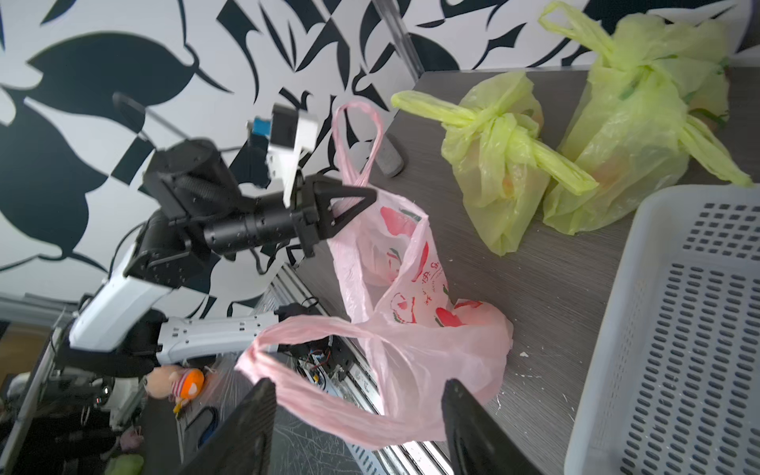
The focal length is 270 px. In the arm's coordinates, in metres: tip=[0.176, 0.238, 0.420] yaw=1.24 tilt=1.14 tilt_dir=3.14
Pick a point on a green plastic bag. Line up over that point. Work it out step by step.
Green plastic bag: at (494, 152)
Going straight down, the gripper lands at: (535, 416)
Error right in the picture ≈ 0.062 m (as if seen from straight overhead; perspective puts the point's pixel left of the landing spot)
Error up in the picture ≈ 0.288 m
Picture right, in the arm's axes = (cos(yaw), sin(yaw)) = (cos(1.24), sin(1.24)) = (0.325, 0.946)
Picture up, in the arm's axes = (-sin(yaw), cos(yaw)) = (-0.946, 0.325)
Move = error right × picture right + error up × picture up = 0.062 × (0.325, 0.946) + 0.288 × (-0.946, 0.325) = (-0.252, 0.152) m
New position = tip + move = (0.176, 0.238) + (-0.252, 0.152) = (-0.076, 0.390) m
Length of the move = √((-0.252)² + 0.152²) = 0.294 m
Lined up before moving (within 0.02 m)? 0.294 ≥ 0.02, so no
